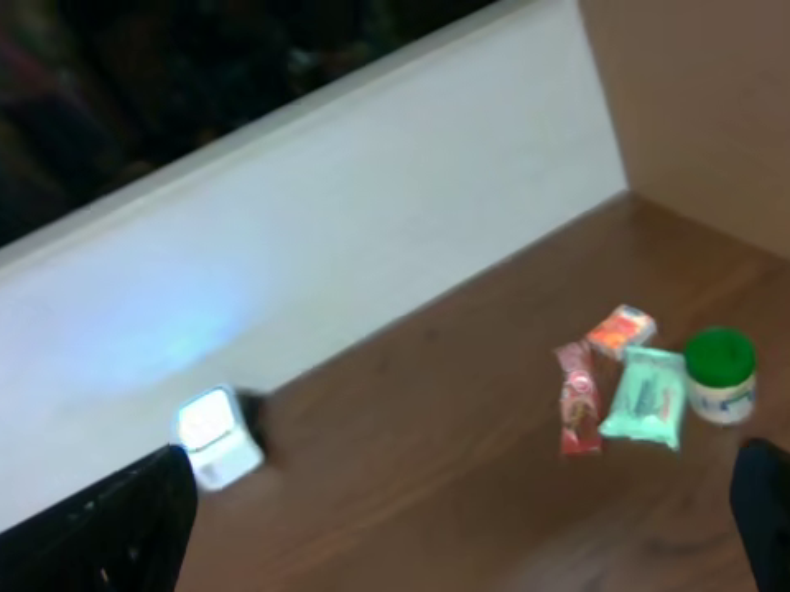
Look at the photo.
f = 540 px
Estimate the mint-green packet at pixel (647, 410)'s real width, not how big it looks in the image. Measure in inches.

2.8 in.

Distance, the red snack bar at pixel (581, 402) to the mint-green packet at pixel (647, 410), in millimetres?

80 mm.

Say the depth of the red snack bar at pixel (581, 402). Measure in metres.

0.638 m.

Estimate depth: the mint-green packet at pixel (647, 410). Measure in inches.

23.0 in.

